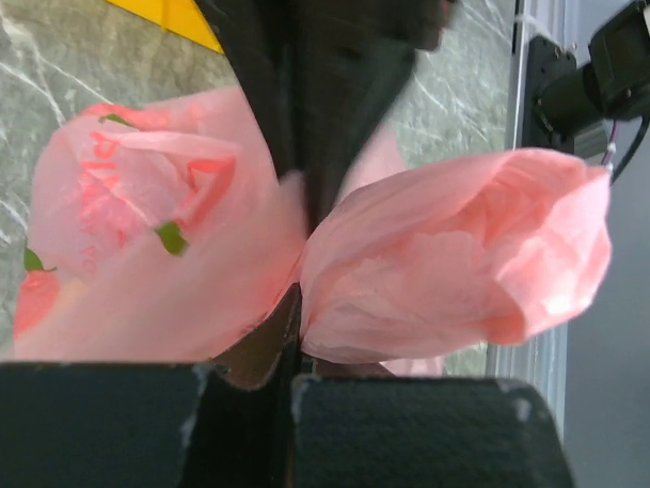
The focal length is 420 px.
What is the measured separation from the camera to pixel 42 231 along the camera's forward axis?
22.0cm

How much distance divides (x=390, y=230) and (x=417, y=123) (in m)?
0.352

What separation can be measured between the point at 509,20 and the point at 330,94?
0.491 m

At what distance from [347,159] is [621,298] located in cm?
47.0

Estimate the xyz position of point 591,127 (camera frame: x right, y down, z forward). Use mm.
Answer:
(289, -126, 446)

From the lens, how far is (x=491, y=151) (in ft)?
1.437

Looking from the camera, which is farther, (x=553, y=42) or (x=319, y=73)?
(x=553, y=42)

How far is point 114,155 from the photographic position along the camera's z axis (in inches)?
8.09

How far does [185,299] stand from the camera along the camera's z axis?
19.0 cm

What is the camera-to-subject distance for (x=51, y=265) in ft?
0.738

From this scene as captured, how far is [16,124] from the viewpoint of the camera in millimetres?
276

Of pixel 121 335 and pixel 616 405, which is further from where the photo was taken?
pixel 616 405

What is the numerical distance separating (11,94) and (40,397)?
33.0cm

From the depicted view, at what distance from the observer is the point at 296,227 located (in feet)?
0.531

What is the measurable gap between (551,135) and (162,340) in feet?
1.485

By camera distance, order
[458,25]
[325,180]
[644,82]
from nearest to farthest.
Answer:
[325,180], [644,82], [458,25]

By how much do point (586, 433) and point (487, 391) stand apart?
48.5cm

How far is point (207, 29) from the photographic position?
0.310 m

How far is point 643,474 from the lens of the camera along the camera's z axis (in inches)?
16.88

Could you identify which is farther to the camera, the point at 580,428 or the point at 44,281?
the point at 580,428

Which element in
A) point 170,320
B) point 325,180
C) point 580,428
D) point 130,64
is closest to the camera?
point 325,180

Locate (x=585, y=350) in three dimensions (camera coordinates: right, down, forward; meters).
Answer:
(0.272, 0.112, 0.431)

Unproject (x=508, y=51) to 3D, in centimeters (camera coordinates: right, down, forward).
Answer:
(21.3, -22.3, 48.1)
